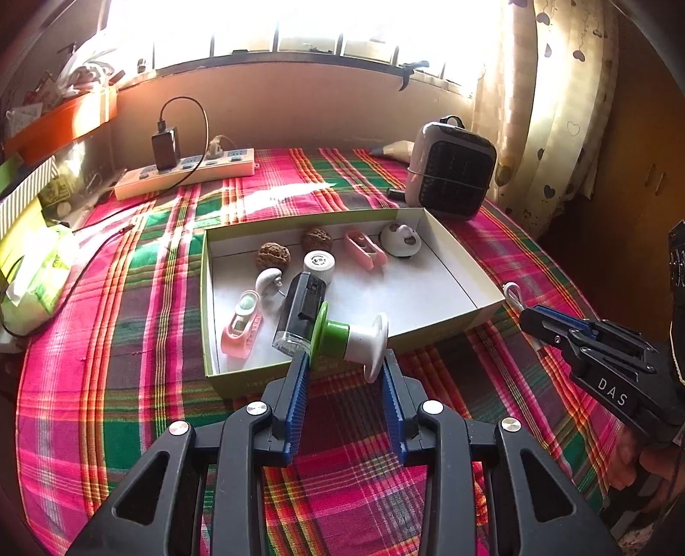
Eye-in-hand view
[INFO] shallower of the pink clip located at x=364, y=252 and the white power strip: The pink clip
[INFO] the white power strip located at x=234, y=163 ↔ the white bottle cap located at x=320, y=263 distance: 10 in
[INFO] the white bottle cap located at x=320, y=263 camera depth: 9 in
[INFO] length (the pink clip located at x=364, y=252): 2 in
